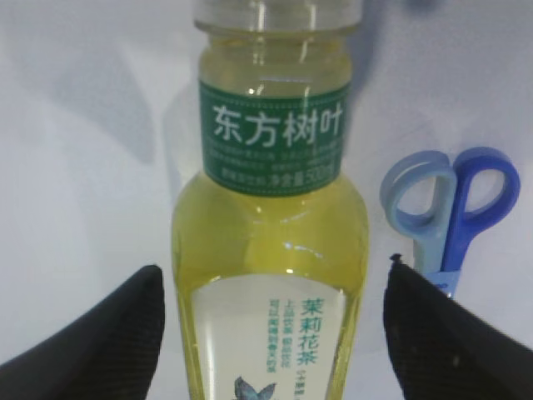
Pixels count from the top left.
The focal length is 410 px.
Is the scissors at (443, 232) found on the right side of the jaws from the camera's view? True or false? true
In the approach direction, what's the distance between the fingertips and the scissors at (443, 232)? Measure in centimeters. 5.2 cm
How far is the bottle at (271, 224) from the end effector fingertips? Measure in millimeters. 26 mm
